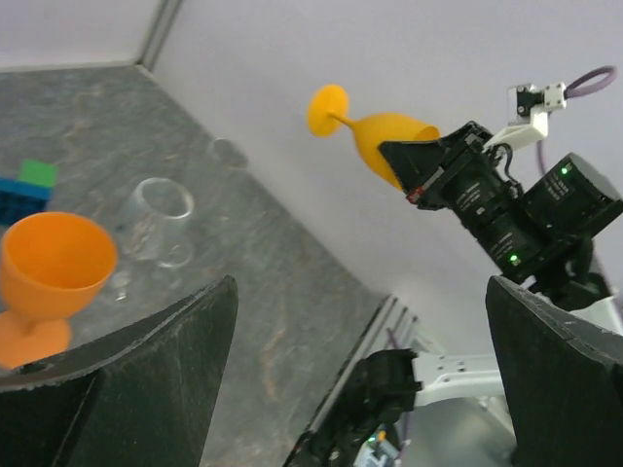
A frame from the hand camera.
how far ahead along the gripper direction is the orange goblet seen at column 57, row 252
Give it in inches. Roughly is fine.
Around 6 in to go.
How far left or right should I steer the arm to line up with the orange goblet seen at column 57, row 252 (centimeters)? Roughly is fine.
About 30 cm left, I think.
